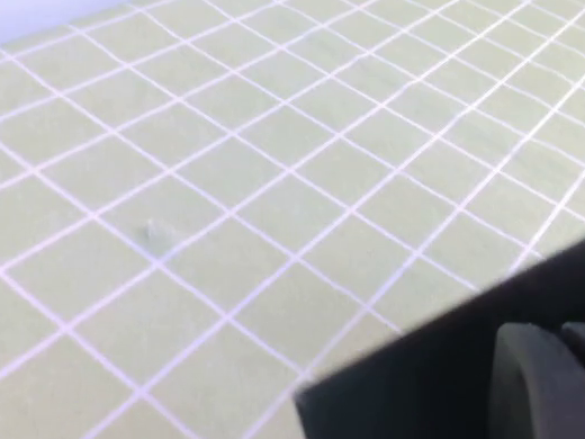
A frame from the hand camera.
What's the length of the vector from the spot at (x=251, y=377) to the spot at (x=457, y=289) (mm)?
111 mm

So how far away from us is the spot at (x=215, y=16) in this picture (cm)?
48.1 cm

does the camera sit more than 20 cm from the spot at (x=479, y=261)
yes

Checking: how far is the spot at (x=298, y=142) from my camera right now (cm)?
38.1 cm

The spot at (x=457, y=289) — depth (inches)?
12.4 in

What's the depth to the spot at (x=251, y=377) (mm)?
259 mm

